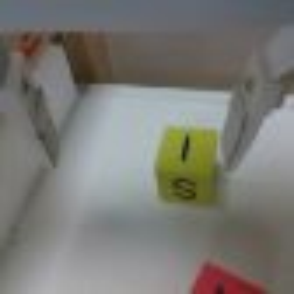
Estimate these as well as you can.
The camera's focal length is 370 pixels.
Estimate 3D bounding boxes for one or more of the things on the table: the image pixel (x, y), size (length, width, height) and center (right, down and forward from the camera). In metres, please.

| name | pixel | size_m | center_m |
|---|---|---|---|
| yellow letter cube | [183, 169] | [0.035, 0.034, 0.036] | [0.026, 0.013, 0.232] |

